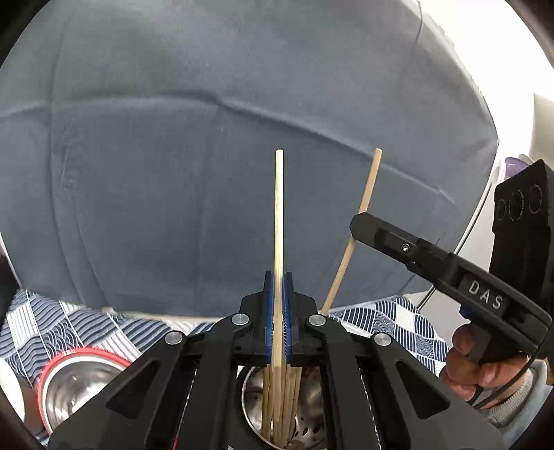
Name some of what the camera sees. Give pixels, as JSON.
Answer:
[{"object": "steel holder", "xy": [305, 415]}, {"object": "patterned cloth", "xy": [69, 329]}]

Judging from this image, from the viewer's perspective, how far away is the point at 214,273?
0.882 ft

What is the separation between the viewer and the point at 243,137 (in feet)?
0.614

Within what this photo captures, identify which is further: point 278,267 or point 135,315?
point 135,315

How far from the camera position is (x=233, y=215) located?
230mm

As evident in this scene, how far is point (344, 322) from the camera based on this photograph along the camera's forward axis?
0.408 metres

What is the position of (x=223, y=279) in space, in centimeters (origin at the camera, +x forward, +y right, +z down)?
(28.0, -7.2, 7.4)

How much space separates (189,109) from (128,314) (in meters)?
0.313

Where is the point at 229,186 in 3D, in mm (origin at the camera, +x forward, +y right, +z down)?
(210, -47, -39)

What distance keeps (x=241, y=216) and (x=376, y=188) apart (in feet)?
0.619

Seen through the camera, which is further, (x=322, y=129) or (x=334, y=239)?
(x=334, y=239)

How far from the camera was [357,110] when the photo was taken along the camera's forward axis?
20.4cm

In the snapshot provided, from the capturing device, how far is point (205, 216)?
0.723 feet

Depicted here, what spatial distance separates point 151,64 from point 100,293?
0.304 meters

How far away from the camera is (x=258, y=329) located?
7.7 cm

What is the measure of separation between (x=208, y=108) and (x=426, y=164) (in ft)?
1.110

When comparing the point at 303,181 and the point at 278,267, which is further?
the point at 303,181

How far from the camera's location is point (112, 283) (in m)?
0.225
